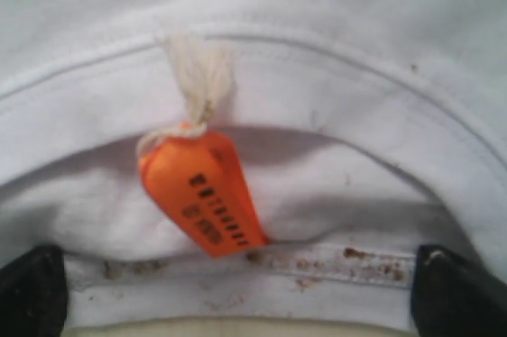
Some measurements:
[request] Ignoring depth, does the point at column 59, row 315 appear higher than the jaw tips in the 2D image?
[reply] No.
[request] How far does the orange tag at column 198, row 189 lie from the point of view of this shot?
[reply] 91 millimeters or so.
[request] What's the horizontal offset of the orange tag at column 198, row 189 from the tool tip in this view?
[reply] For the orange tag at column 198, row 189: 10 millimeters left.
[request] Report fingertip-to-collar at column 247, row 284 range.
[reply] About 8 millimeters straight-line.
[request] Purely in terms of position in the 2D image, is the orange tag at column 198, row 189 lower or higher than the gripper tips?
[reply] The orange tag at column 198, row 189 is higher in the 2D image.
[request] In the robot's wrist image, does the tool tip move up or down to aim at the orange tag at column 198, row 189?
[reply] I'd say up.
